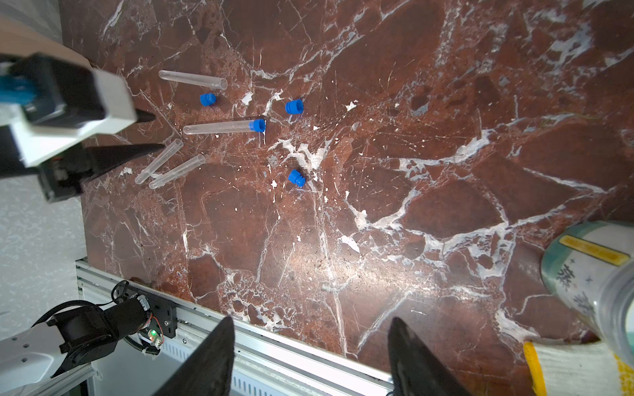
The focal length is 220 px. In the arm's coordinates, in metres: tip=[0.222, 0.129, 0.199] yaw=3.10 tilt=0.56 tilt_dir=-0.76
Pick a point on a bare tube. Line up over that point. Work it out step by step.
Bare tube: at (216, 83)
Spot straight below the gripper: (379, 228)
Error right in the image ~ -0.240 m
Error up in the image ~ 0.186 m
Image right, in the arm's axes = (cos(yaw), sin(yaw)) = (cos(3.10), sin(3.10)) = (-0.999, 0.042)
Image up, in the arm's axes = (-sin(yaw), cos(yaw)) = (-0.042, -0.999)
Move = error right * image right + error up * image up = -0.240 * (-0.999, 0.042) + 0.186 * (-0.042, -0.999) = (0.232, -0.196) m
Goal = tip + move = (0.222, 0.129) + (0.232, -0.196) = (0.454, -0.067) m
Distance to move = sqrt(0.232**2 + (-0.196)**2) = 0.304 m
Lined up before moving (within 0.02 m)? 0.304 >= 0.02, so no
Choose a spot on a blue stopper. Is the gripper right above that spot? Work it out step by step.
Blue stopper: at (294, 106)
Spot straight below the gripper: (379, 228)
Error right in the image ~ -0.108 m
Error up in the image ~ 0.141 m
Image right, in the arm's axes = (cos(yaw), sin(yaw)) = (cos(3.10), sin(3.10)) = (-0.999, 0.042)
Image up, in the arm's axes = (-sin(yaw), cos(yaw)) = (-0.042, -0.999)
Move = error right * image right + error up * image up = -0.108 * (-0.999, 0.042) + 0.141 * (-0.042, -0.999) = (0.102, -0.145) m
Goal = tip + move = (0.222, 0.129) + (0.102, -0.145) = (0.324, -0.016) m
Distance to move = sqrt(0.102**2 + (-0.145)**2) = 0.177 m
Lined up (within 0.02 m)? 0.177 >= 0.02, so no
